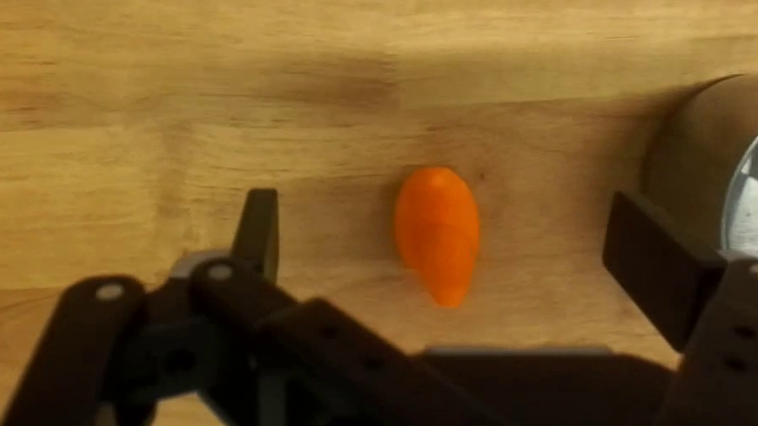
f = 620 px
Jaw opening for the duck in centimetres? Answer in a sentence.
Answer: From the image, the width of the duck is estimated at 3.7 centimetres.
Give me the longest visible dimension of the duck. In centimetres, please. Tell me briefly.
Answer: Physically, the duck is about 5.8 centimetres in length.
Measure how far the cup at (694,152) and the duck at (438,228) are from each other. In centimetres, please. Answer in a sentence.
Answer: distance from the cup to the duck is roughly 10.0 centimetres
